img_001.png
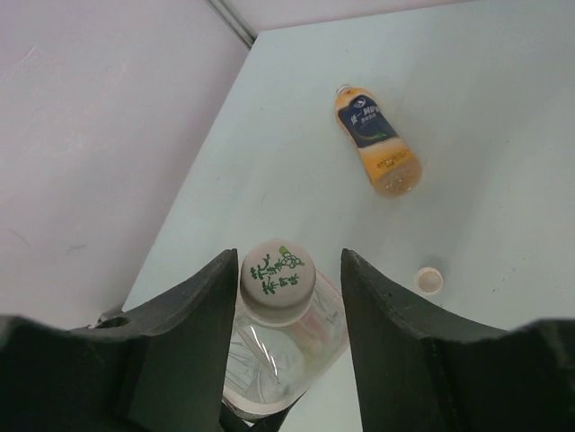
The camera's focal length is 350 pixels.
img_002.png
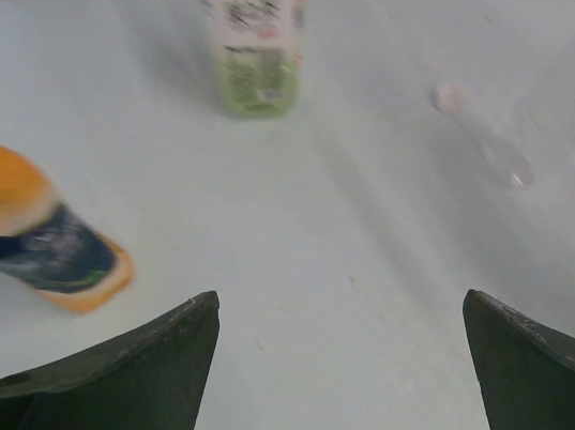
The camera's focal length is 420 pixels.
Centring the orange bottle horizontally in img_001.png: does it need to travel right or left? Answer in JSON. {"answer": "left"}
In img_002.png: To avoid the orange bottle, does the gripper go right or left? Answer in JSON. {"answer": "right"}
